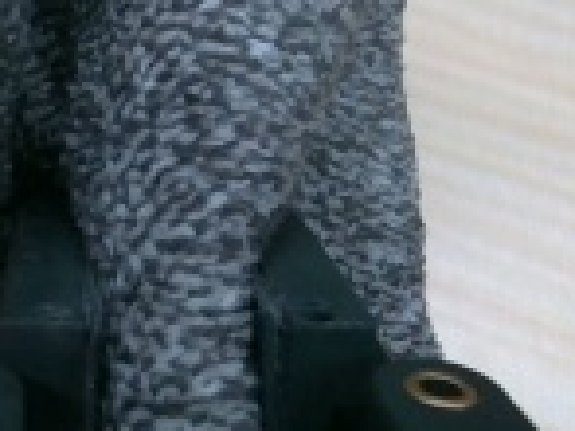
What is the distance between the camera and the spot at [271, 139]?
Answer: Approximately 8.6 cm.
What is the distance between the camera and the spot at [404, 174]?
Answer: Approximately 13.0 cm.
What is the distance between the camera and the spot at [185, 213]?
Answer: Approximately 8.3 cm.
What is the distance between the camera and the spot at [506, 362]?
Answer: Approximately 22.5 cm.
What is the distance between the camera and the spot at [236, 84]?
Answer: Approximately 8.5 cm.
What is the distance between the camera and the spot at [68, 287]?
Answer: Approximately 7.9 cm.
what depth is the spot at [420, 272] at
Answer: Approximately 12.6 cm.
